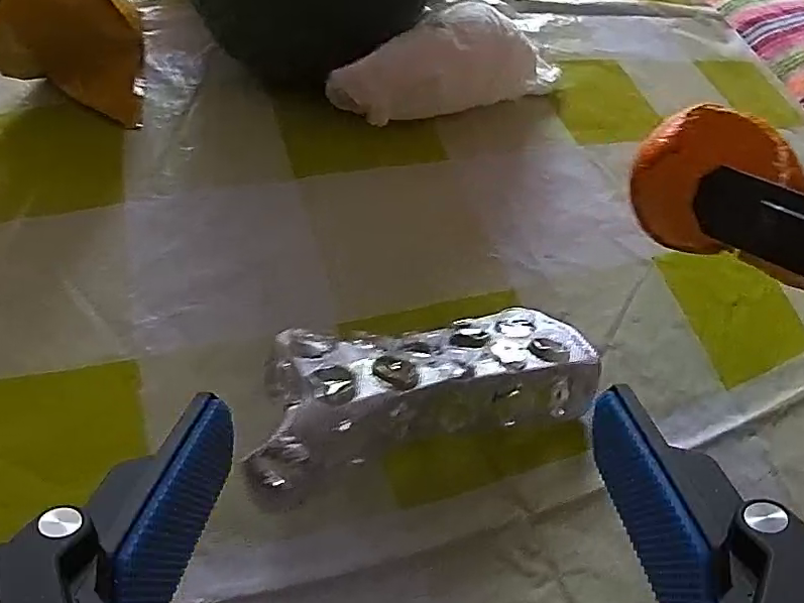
Query: Which side of the white tissue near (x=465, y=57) is the inner side, facing the yellow wrapper, in the image, right or left? Answer in JSON.
Result: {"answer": "left"}
Query: Which side should I shove the yellow wrapper from, left or right, so it slides out of the frame across the more distant side edge? Answer in JSON.
Result: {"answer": "left"}
